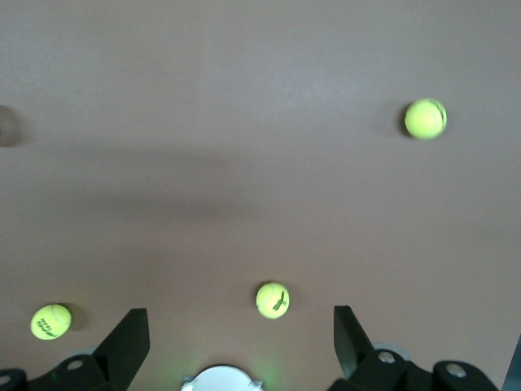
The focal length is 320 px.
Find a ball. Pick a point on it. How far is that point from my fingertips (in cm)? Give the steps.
Where the fingertips would meet: at (241, 311), depth ≈ 16.4 cm
Ball: at (272, 301), depth ≈ 62.2 cm
Forward = object depth - fingertip depth = 62.2 - 16.4 = 45.8 cm
Right of the fingertips ≈ 3.0 cm
Down from the fingertips ≈ 14.8 cm
Straight-line distance = sqrt(forward^2 + right^2 + down^2) = sqrt(45.8^2 + 3.0^2 + 14.8^2) = 48.2 cm
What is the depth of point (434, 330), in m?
0.711
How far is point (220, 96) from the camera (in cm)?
57.2
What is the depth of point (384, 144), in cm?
60.1
